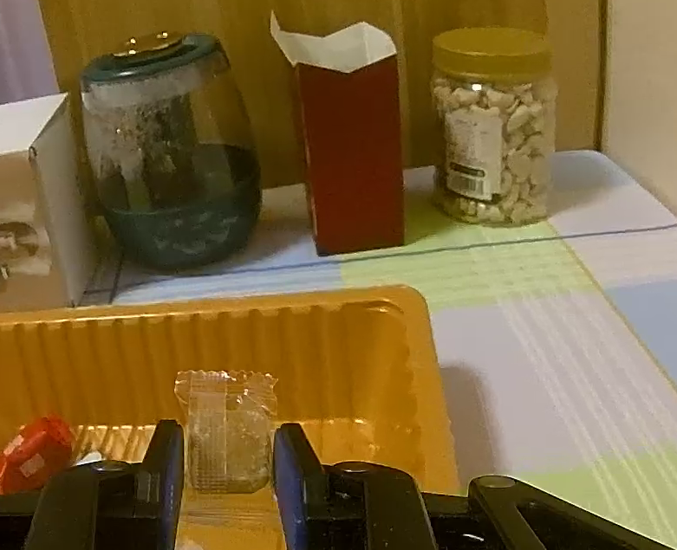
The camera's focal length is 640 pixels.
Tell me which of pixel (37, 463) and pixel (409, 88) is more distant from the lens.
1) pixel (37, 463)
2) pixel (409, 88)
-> 2
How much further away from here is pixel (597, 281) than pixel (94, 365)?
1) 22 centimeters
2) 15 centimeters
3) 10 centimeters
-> 3
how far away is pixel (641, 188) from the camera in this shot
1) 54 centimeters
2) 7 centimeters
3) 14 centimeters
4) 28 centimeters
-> 1
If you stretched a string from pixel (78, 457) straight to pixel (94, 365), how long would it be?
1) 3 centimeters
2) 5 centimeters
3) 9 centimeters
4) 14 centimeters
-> 2
